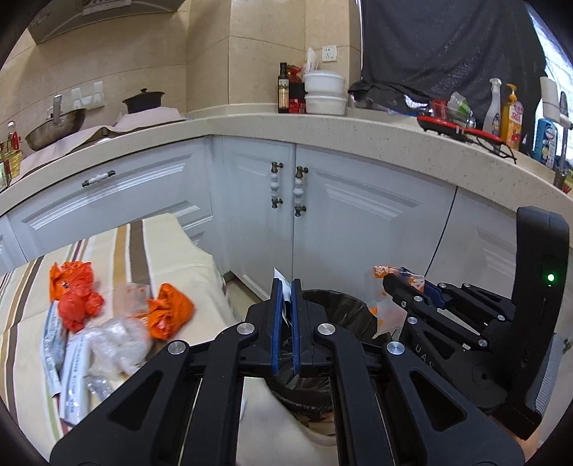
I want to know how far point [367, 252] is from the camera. 42.9 centimetres.
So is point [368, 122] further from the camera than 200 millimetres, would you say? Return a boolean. True
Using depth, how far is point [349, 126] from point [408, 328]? 31.7 centimetres.
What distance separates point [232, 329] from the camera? 7.8 centimetres.
